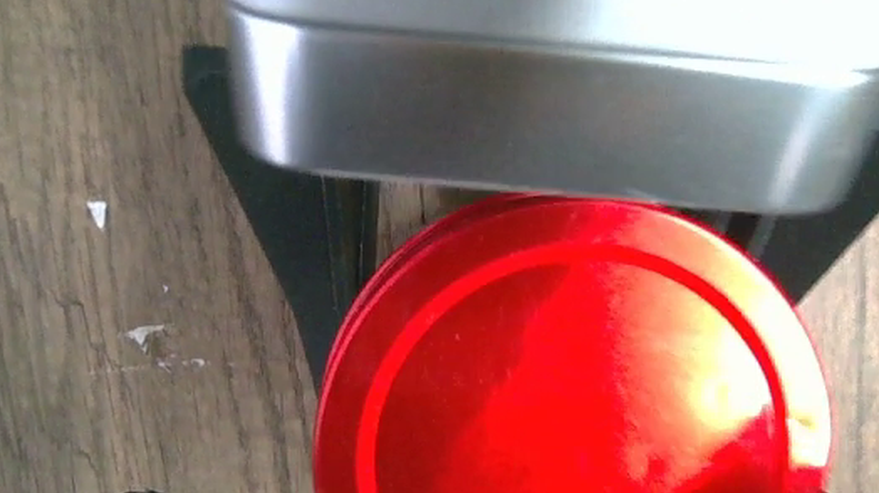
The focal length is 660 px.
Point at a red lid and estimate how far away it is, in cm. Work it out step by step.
Location: (572, 440)
Edges: (316, 441), (829, 441)
Size in the image = 829 - 316 = 513 px
Physical size ≈ 6.2 cm
Distance = focal length × physical size / size in the image = 660 × 6.2 / 513 = 8.0 cm
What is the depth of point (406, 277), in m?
0.073
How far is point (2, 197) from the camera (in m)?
0.184
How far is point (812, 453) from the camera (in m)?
0.079
